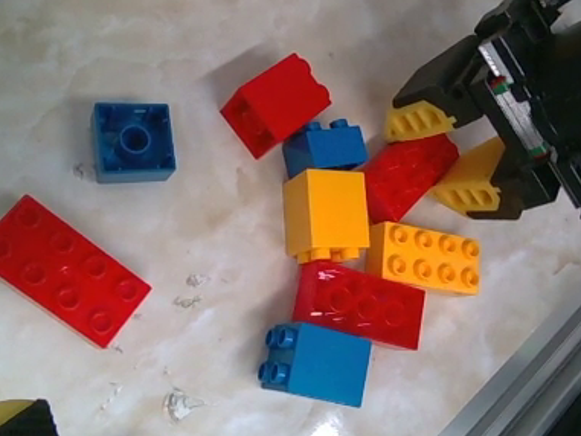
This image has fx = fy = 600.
Question: A robot computes the horizontal offset from the blue lego at pixel (314, 362) to the red lego at pixel (31, 249) in image pixels, with x increasing rightward. Is that offset positive or negative?
[A] negative
[B] positive
Answer: [A]

Question: In a pixel editor, which arrow, left or right, would you hold to drag a marker placed on the red lego at pixel (31, 249) over to the blue lego at pixel (314, 362)?
[A] left
[B] right
Answer: [B]

